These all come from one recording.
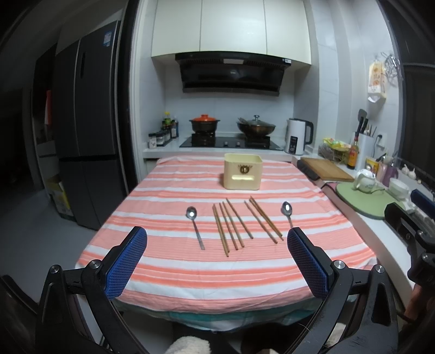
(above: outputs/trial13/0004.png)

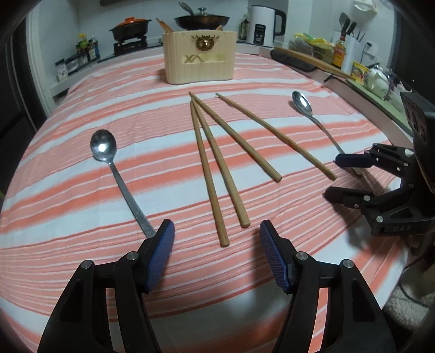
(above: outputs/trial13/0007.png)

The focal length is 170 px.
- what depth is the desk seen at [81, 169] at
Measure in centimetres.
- 16.2 cm
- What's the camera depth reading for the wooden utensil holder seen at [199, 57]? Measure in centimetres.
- 28.5 cm
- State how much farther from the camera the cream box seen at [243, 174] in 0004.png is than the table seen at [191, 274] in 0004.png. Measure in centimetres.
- 35.8 cm
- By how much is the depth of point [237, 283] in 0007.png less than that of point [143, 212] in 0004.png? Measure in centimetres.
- 43.9 cm
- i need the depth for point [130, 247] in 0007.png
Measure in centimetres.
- 11.3 cm
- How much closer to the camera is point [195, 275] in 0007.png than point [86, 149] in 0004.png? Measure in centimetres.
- 91.5 cm
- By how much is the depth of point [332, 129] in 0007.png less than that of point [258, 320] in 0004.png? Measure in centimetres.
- 5.4 cm
